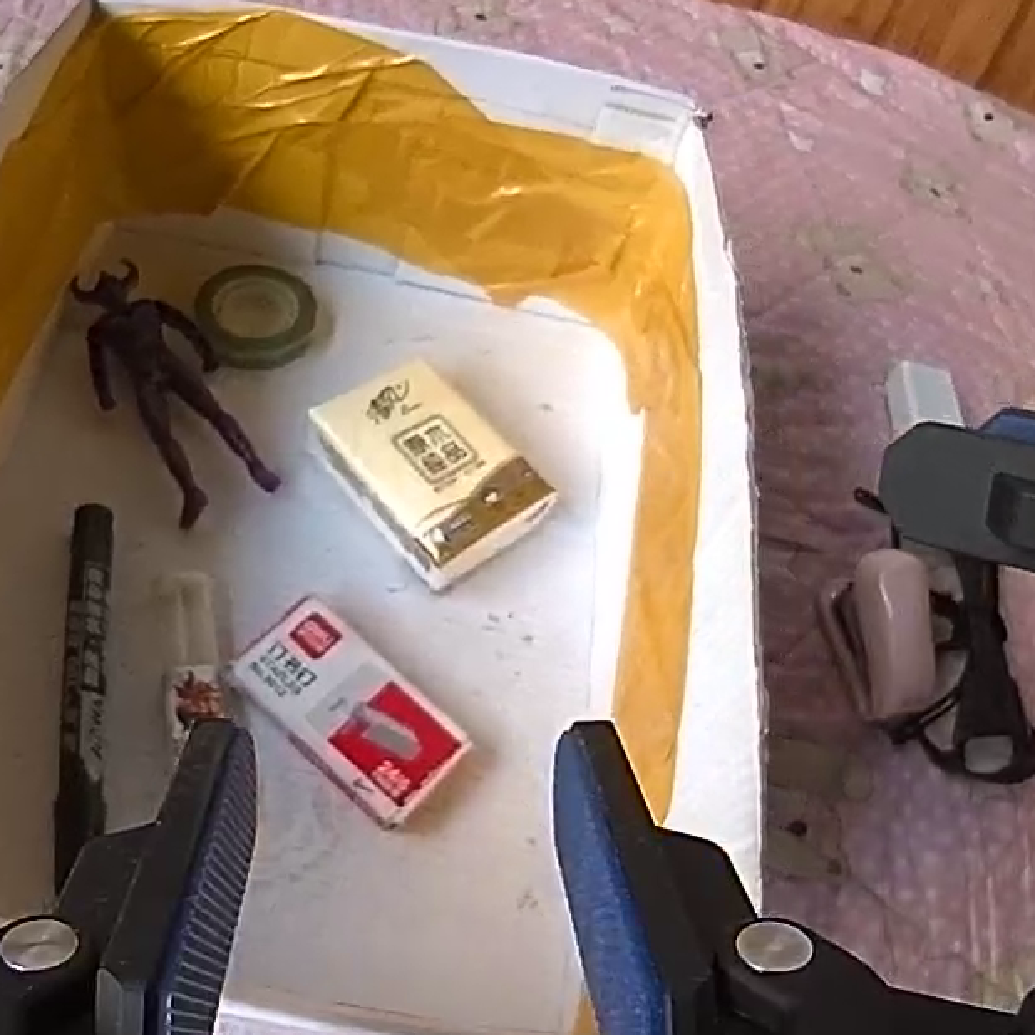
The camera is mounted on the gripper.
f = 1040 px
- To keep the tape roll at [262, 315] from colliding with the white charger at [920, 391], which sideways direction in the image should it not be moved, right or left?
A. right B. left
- A
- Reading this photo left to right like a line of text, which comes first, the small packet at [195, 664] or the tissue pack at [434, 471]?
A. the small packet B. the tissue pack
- A
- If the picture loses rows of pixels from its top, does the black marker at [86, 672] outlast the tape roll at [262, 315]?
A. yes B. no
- A
